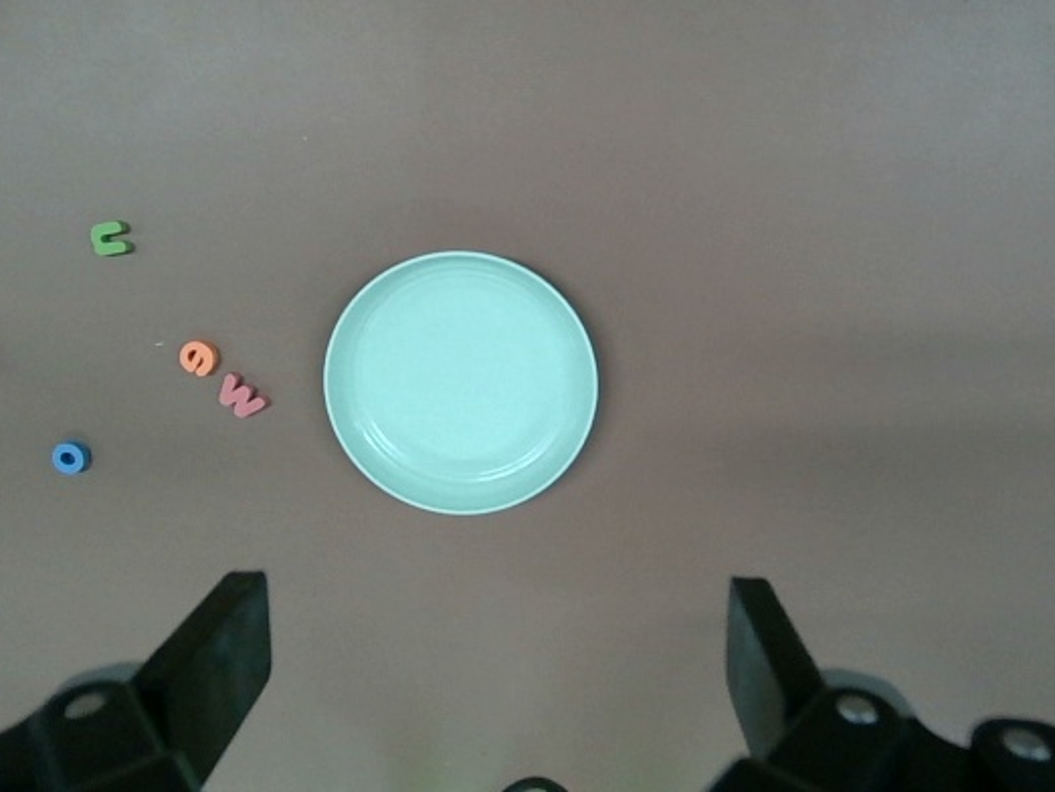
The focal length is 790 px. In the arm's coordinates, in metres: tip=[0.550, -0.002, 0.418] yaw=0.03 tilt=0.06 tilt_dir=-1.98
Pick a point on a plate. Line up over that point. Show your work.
Plate: at (459, 368)
Spot straight below the gripper: (549, 300)
Error right in the picture ≈ -0.068 m
Error up in the picture ≈ -0.053 m
Picture right, in the arm's axes = (cos(yaw), sin(yaw)) = (cos(0.03), sin(0.03)) = (1.000, 0.030)
Picture up, in the arm's axes = (-sin(yaw), cos(yaw)) = (-0.030, 1.000)
Move = error right × picture right + error up × picture up = -0.068 × (1.000, 0.030) + (-0.053) × (-0.030, 1.000) = (-0.066, -0.055) m
New position = tip + move = (0.550, -0.002) + (-0.066, -0.055) = (0.484, -0.057) m
Length of the move = √((-0.066)² + (-0.055)²) = 0.086 m
Lined up already (within 0.02 m)? 0.086 ≥ 0.02, so no
